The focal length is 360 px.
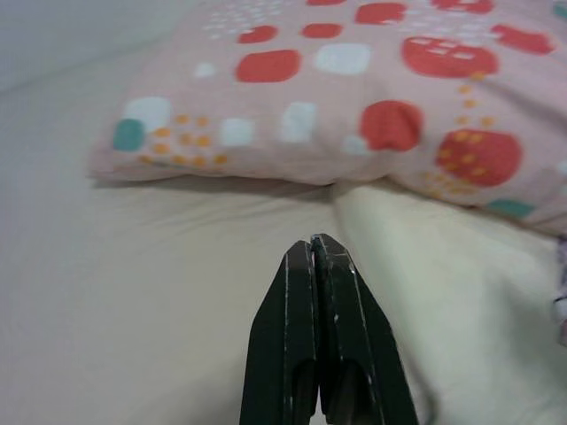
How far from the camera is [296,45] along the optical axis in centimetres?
41.2

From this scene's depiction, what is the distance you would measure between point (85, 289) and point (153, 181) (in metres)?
0.167

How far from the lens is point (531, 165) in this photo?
33.3 centimetres

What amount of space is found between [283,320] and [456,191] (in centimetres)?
34.7

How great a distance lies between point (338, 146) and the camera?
373 millimetres

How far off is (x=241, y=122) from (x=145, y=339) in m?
0.255

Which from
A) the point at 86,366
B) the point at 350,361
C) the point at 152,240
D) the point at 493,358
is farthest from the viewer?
the point at 152,240

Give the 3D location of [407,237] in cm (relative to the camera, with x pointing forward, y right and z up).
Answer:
(37.7, 12.3, -2.4)

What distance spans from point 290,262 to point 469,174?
318mm

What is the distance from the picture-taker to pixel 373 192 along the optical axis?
0.411 m

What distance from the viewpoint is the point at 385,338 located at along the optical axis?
0.071m

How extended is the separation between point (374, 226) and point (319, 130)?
0.384 feet

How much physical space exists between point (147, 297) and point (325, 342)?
39.0cm

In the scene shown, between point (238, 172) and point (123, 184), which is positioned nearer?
point (238, 172)

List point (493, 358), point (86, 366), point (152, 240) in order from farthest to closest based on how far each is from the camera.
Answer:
1. point (152, 240)
2. point (86, 366)
3. point (493, 358)

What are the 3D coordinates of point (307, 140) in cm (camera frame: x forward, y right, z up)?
(38.0, 2.1, 7.7)

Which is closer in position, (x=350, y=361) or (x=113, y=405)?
(x=350, y=361)

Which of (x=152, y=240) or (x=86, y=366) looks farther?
(x=152, y=240)

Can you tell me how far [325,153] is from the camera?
38.1 cm

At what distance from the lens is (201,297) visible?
1.340ft

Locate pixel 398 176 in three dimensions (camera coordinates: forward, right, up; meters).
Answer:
(0.383, 0.115, 0.039)

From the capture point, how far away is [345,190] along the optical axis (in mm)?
432

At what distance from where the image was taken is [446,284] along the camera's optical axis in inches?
13.75
